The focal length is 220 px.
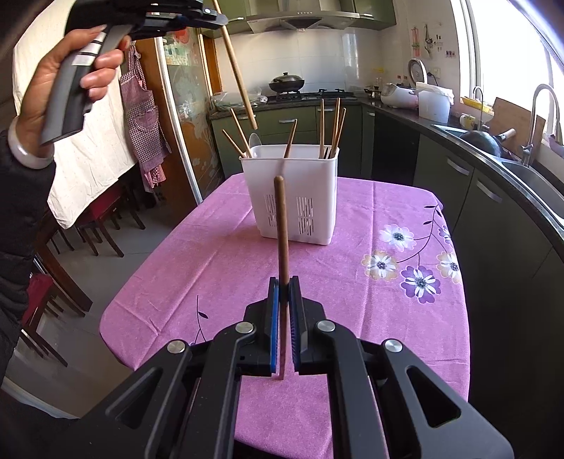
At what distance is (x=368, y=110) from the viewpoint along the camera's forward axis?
4.509ft

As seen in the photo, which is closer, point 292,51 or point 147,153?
point 147,153

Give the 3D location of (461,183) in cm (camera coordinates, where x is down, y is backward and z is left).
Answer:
(-18.4, -57.7, -67.1)

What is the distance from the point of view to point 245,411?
0.593ft

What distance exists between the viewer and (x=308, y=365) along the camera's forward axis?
65 millimetres

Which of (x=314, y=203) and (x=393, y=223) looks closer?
(x=314, y=203)

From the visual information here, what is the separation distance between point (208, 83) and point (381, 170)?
1.66 m

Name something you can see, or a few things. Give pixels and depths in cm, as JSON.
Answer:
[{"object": "pink tablecloth", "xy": [211, 265], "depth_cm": 36.7}]

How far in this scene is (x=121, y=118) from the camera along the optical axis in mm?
931

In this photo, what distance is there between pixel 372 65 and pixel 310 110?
1057mm

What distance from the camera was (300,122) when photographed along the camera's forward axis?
1618 millimetres

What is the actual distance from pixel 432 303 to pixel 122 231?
2.49 m

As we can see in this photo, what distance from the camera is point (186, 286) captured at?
0.33m

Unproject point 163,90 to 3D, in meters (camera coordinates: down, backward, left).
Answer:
(-0.841, -0.945, 0.694)

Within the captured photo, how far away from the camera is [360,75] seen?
171.2 centimetres

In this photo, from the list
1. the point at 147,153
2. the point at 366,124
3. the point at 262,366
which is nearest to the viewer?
the point at 262,366

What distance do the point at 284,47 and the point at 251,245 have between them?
219.6 cm

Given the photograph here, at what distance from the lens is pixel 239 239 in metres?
0.41
